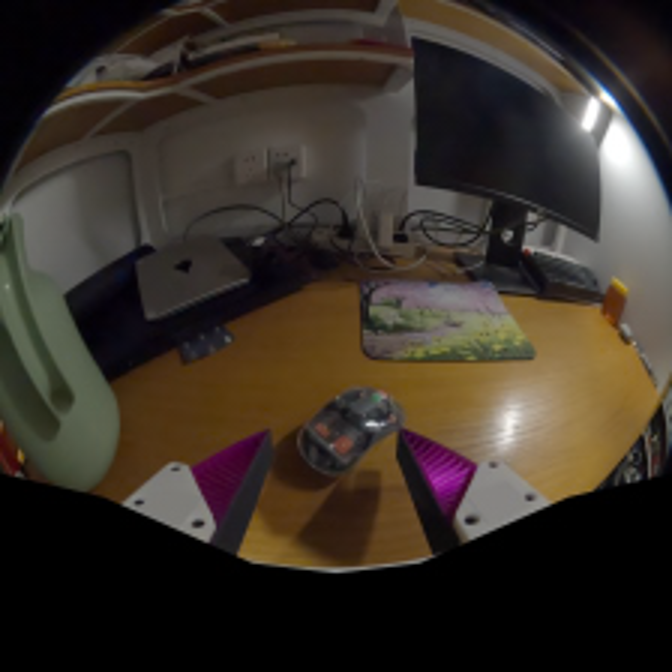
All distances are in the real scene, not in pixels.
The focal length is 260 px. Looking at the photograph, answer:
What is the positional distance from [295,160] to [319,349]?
0.466 metres

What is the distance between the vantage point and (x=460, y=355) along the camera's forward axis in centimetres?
30.7

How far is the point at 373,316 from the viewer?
37.2 centimetres

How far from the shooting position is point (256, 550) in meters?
0.136

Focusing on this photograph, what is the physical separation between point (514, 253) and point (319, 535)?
67.3 cm

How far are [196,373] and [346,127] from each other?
23.86 inches

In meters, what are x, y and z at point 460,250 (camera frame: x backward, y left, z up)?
(-0.609, -0.325, 0.221)

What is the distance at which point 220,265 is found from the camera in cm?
40.8

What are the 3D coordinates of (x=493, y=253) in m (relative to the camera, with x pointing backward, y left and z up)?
(-0.520, -0.373, 0.193)

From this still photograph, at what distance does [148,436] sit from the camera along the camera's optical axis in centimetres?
20.5

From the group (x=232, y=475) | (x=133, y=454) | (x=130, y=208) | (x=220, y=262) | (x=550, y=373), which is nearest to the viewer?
(x=232, y=475)

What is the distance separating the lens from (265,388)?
10.62 inches

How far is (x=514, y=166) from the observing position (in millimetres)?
311

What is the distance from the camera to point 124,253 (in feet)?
1.709

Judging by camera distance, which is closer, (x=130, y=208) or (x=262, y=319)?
(x=262, y=319)

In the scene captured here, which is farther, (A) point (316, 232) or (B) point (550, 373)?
(A) point (316, 232)

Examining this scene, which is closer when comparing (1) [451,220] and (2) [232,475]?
(2) [232,475]

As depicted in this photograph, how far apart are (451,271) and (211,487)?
56.0 centimetres

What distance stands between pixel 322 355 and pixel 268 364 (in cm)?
6.5

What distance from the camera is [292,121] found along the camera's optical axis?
0.464 m

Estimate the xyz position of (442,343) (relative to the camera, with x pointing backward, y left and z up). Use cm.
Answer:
(-32.4, -13.8, -1.1)

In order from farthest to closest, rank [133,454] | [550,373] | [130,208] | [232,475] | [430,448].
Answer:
[130,208], [550,373], [133,454], [430,448], [232,475]

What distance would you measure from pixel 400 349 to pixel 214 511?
0.279m
